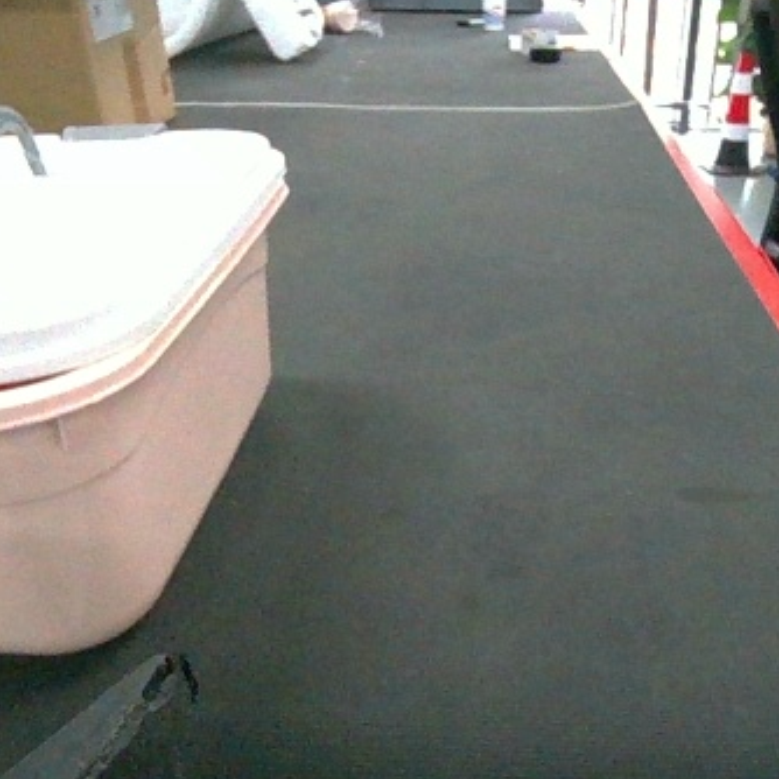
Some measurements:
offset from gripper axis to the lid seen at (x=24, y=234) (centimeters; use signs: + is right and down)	(-21.9, 4.8)
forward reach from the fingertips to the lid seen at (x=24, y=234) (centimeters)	33.5
